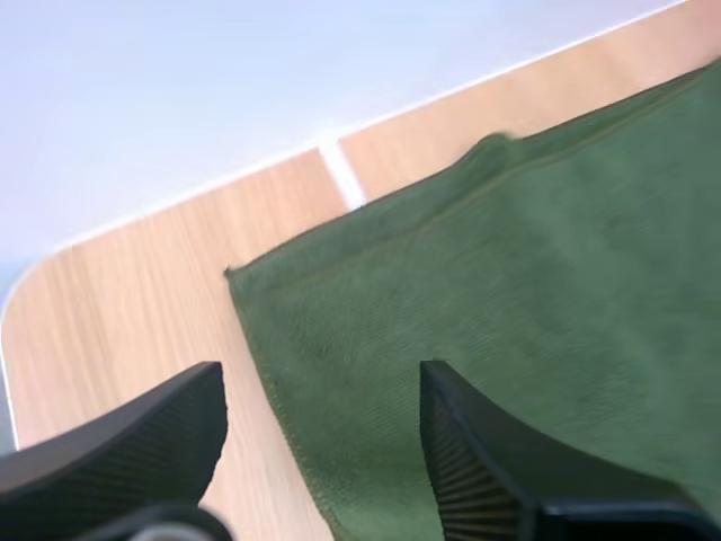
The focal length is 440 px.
Point <473, 108> sits 25.7 cm from the camera.
Point <64, 324> appears at a camera distance of 22.7 cm.
Point <362, 42> appears at a camera distance of 21.5 cm.
Judging by eye, point <551, 365> is 21.3 cm from the camera.
